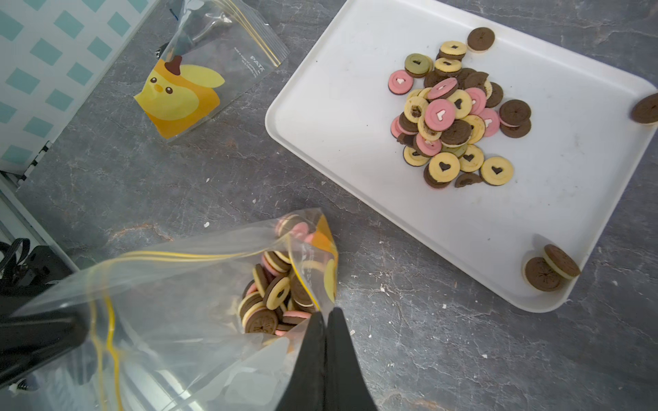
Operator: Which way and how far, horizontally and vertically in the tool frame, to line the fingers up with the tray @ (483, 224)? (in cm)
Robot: Right by 17.5 cm and down by 4.9 cm.
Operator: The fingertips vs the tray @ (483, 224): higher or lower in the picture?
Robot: Lower.
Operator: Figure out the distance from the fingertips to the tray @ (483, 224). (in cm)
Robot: About 23.8 cm.
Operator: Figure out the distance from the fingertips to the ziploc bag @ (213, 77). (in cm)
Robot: About 33.5 cm.
